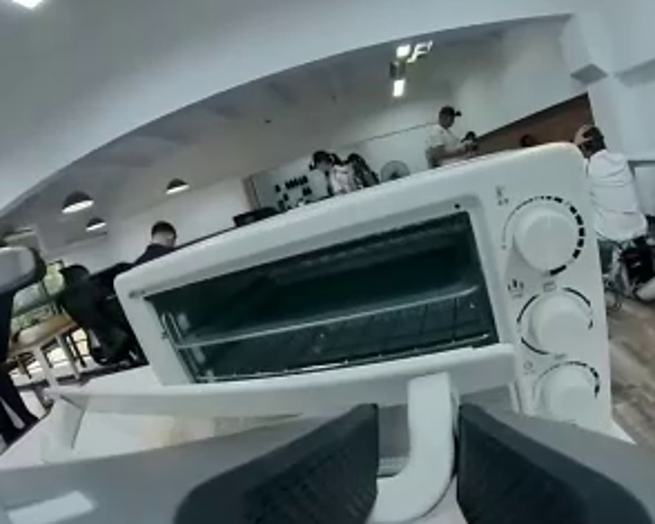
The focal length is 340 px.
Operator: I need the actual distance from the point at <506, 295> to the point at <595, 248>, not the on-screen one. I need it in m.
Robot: 0.07 metres
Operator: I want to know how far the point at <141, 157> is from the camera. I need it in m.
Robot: 4.84 metres
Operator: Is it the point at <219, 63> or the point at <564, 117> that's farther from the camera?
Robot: The point at <564, 117>
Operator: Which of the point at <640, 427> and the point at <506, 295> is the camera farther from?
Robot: The point at <640, 427>
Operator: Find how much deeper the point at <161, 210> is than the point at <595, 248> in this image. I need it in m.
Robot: 4.91 metres
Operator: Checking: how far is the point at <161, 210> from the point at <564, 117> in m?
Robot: 5.74 metres
